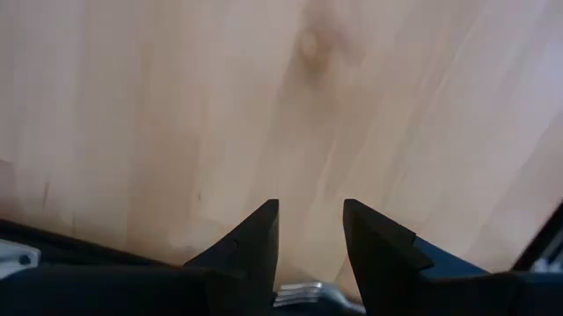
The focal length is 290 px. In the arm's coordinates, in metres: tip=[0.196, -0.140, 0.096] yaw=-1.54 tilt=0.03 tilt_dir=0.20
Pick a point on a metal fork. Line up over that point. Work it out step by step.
Metal fork: pixel (297, 293)
Spot straight below the gripper: (298, 137)
Gap right in the image ≈ 0.001 m
Gap up in the image ≈ -0.142 m
Image right, in the arm's axes = (cos(yaw), sin(yaw)) = (cos(-1.54), sin(-1.54)) = (0.031, -1.000)
Image up, in the arm's axes = (-sin(yaw), cos(yaw)) = (1.000, 0.031)
Move = gap right * image right + gap up * image up = 0.001 * (0.031, -1.000) + (-0.142) * (1.000, 0.031) = (-0.142, -0.005) m
Target = tip + move = (0.196, -0.140) + (-0.142, -0.005) = (0.054, -0.145) m
Length of the move = sqrt((-0.142)^2 + (-0.005)^2) = 0.142 m
Lined up to begin with (within 0.02 m)? 0.142 >= 0.02, so no
